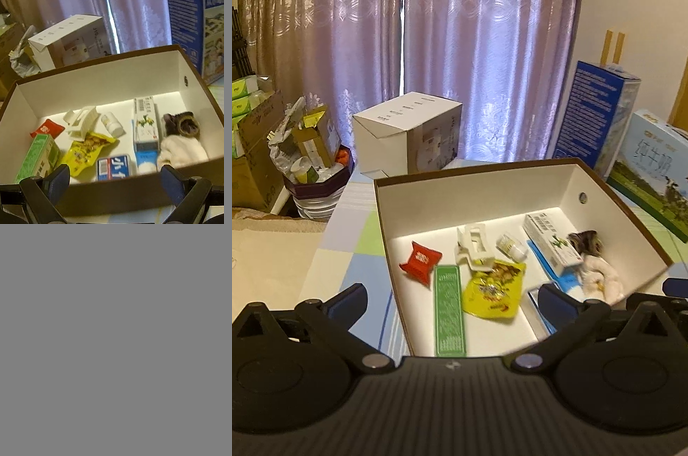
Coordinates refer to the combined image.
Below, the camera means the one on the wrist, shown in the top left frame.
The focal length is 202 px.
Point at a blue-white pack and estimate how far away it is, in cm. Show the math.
Position in the image: (114, 168)
Edges: (96, 170), (129, 165)
Apparent size = √((129 - 96)² + (170 - 165)²) = 33 px
True size ≈ 5.1 cm
Depth = focal length × true size / apparent size = 202 × 5.1 / 33 = 31.2 cm
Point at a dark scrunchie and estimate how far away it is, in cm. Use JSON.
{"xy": [185, 123], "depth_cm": 31.9}
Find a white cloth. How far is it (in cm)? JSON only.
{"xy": [183, 152], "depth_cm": 27.3}
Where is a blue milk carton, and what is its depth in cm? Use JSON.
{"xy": [209, 13], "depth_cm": 30.0}
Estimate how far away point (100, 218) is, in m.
0.281
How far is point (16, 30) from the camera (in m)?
1.092
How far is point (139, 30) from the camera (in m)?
1.330
